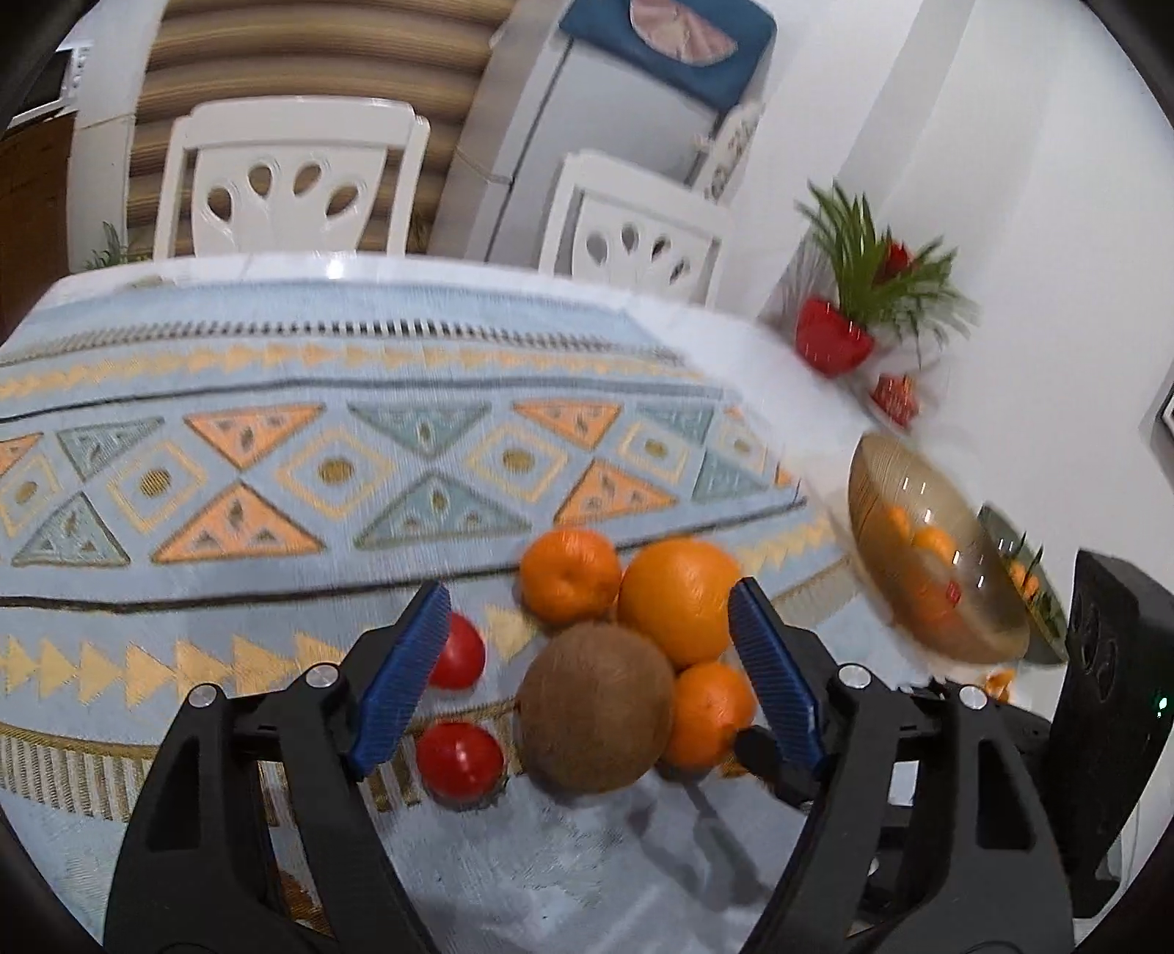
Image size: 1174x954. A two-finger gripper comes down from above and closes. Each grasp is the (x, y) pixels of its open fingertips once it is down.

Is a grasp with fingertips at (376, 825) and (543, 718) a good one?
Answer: No

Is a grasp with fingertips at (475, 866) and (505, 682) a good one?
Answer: No

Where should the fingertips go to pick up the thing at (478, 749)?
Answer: [[440, 842], [472, 689]]

